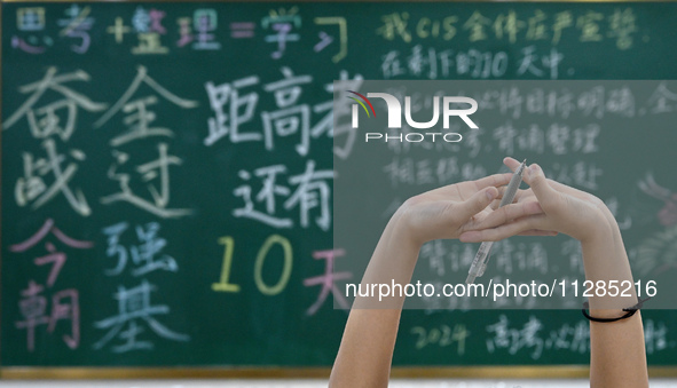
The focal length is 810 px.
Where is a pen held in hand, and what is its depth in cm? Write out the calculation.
Position in the image: (488, 245)
Edge pixels: (470, 283), (525, 159)
Size in the image = √((525 − 470)² + (283 − 159)²) = 136 px
Real size ≈ 13.7 cm
Distance = focal length × real size ÷ size in the image = 810 × 13.7 ÷ 136 = 81.6 cm
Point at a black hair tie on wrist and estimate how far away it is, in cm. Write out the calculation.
Position in the image: (627, 310)
Edge pixels: (583, 315), (650, 298)
Size in the image = √((650 − 583)² + (315 − 298)²) = 69 px
Real size ≈ 6.4 cm
Distance = focal length × real size ÷ size in the image = 810 × 6.4 ÷ 69 = 75.1 cm
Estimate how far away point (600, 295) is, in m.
0.749
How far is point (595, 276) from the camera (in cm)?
75.3
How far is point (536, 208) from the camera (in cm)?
75.0
